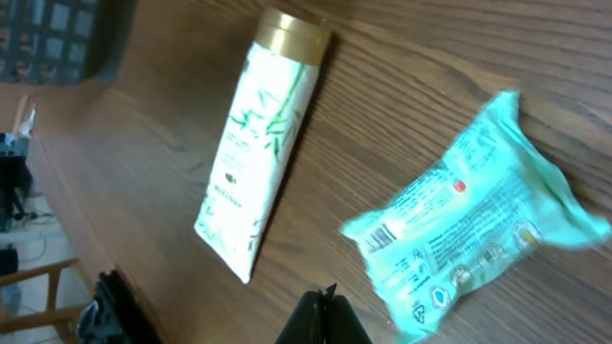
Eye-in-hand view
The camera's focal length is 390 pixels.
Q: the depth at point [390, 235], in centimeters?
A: approx. 20.2 cm
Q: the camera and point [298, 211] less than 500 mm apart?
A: yep
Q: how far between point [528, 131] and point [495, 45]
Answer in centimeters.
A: approx. 5.0 cm
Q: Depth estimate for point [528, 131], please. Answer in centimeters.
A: approx. 18.9 cm
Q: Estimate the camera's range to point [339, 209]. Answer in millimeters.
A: approx. 266 mm
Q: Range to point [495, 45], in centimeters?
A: approx. 20.0 cm
